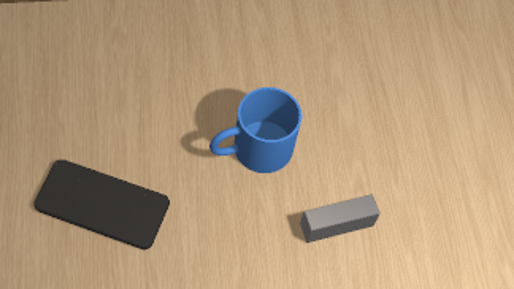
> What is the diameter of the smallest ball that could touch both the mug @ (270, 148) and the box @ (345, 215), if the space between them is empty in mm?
75mm.
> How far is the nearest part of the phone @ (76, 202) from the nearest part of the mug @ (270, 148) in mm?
76mm.
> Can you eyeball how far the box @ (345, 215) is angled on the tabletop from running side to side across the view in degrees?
17 deg.
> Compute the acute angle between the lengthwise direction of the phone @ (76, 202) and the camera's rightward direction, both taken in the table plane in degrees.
19 deg.
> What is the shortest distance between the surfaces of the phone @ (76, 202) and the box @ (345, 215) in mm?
160mm.
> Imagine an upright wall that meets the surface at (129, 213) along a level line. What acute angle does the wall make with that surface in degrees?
90 deg.
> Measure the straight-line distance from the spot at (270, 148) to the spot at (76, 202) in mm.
242mm.
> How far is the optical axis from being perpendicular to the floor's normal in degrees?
61 deg.
